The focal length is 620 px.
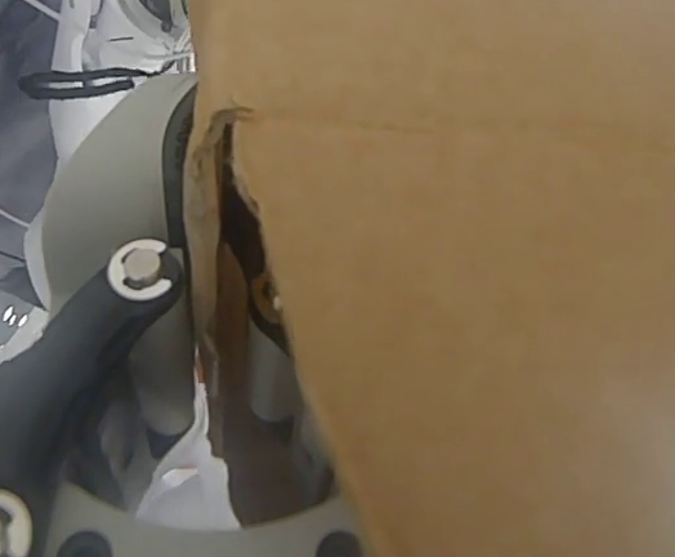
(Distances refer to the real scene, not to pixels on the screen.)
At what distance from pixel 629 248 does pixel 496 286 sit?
0.019m

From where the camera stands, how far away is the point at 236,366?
0.096 metres

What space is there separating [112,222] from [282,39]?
4.5cm

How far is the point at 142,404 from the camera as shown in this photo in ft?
0.299

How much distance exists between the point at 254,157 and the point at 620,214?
48 mm

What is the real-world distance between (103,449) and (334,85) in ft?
0.186

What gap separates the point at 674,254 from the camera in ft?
0.281

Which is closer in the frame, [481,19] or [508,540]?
[508,540]

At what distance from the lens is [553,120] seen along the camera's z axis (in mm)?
90

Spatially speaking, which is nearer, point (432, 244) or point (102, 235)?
point (432, 244)

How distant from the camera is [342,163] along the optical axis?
0.080 m

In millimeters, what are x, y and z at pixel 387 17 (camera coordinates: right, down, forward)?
(8, -40, 92)

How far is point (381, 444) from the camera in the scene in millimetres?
70

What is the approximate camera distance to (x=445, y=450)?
0.233ft

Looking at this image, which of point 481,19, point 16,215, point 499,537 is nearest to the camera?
point 499,537

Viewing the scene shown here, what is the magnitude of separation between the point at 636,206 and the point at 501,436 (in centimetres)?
3.7

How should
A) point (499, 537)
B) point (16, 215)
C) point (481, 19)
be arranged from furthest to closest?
point (16, 215)
point (481, 19)
point (499, 537)

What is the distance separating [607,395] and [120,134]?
0.086 metres

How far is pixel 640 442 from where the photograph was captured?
0.075 m

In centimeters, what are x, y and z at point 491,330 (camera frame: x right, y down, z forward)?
(1.7, 0.6, 7.7)

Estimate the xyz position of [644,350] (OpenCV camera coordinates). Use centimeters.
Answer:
(3.5, 0.8, 8.0)

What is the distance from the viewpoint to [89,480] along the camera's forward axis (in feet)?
0.253
